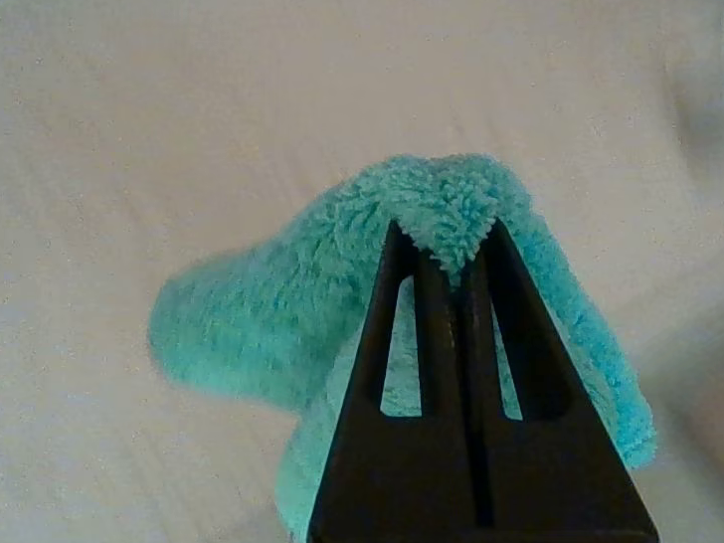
The 3D distance between point (318, 287) and point (186, 11) comes to 428 mm.
Measured from the camera, point (70, 329) is 354 mm away.
Of point (186, 11) and point (356, 232), the one with the larger depth is point (186, 11).
From the lens, point (121, 346) is about 350 mm away.
As the crow flies, point (75, 301) to point (271, 104) is 182 mm.
Point (271, 104) lies at roughly 445 mm from the camera.
Of point (318, 287) and point (75, 301), the shallower in depth is point (318, 287).
